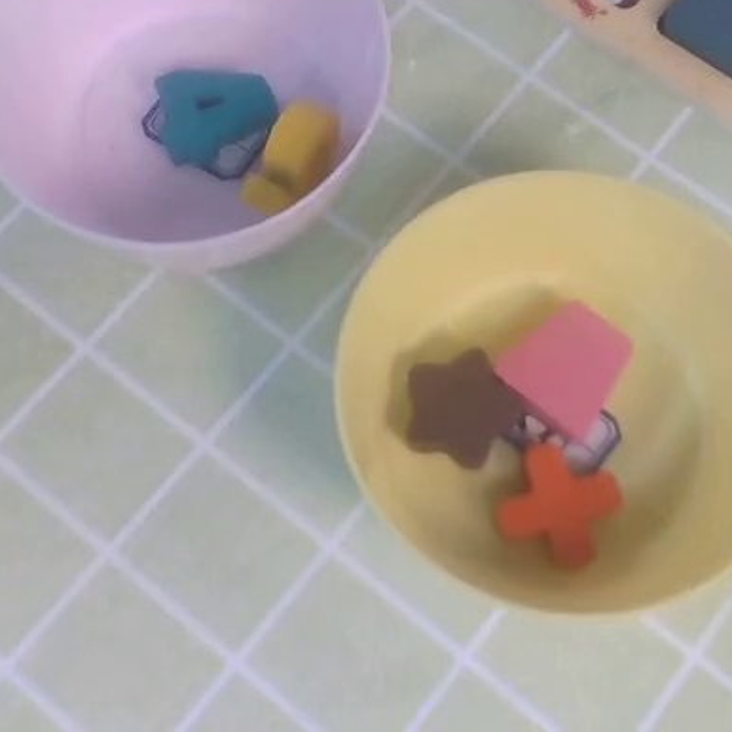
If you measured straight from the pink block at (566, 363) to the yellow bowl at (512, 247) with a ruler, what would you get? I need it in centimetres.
Roughly 3.8 cm.
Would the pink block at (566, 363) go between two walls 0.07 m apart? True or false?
True.
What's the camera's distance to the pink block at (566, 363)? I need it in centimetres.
Roughly 32.9 cm.
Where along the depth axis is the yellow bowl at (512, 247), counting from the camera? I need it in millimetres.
Roughly 338 mm.
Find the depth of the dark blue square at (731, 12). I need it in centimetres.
Roughly 37.8 cm.
